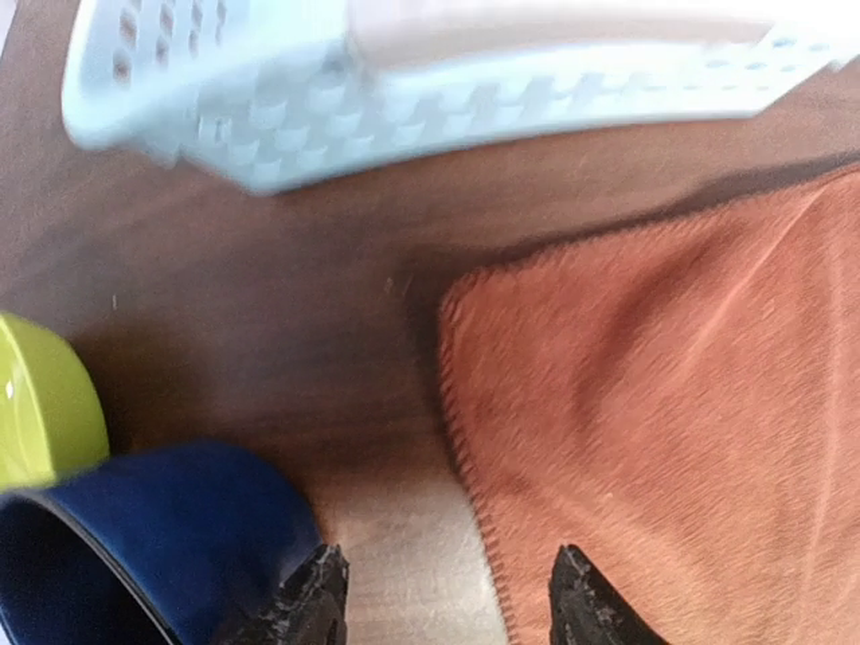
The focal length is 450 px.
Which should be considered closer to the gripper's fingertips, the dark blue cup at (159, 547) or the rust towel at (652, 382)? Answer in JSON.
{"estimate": "dark blue cup"}
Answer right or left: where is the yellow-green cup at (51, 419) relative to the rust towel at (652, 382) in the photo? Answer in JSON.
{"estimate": "left"}
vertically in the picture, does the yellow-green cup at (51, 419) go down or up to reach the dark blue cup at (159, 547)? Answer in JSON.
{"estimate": "down"}
